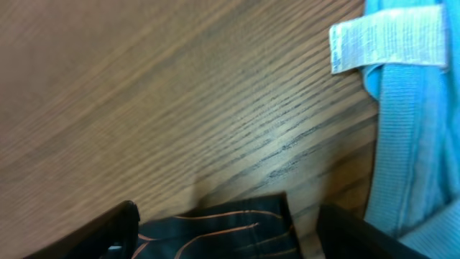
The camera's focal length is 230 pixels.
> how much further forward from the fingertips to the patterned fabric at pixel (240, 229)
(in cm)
About 2.0 centimetres.
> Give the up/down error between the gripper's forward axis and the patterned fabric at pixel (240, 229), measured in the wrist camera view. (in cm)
You need 3.1 centimetres down.
